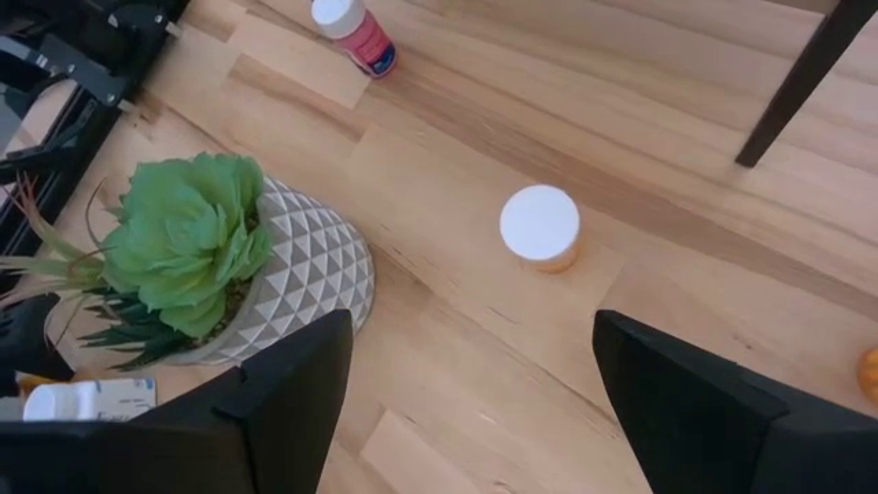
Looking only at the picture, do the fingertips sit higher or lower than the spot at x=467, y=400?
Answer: higher
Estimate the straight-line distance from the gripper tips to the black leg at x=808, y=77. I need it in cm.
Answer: about 19.2 cm
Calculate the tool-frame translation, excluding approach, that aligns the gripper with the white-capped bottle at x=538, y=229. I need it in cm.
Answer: right by 4.8 cm; down by 2.4 cm
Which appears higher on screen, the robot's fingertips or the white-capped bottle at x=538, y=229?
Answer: the white-capped bottle at x=538, y=229
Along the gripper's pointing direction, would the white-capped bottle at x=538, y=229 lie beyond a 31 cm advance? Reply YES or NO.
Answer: NO
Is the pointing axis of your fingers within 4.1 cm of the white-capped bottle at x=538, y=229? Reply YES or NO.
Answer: NO
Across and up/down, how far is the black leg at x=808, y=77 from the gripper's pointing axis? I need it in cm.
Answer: right by 14.9 cm; up by 5.8 cm
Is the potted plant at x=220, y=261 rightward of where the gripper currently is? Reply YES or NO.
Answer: NO
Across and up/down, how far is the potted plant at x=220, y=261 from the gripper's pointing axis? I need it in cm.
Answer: left by 12.3 cm; down by 3.1 cm
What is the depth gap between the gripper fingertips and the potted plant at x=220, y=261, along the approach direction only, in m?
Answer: about 0.119 m
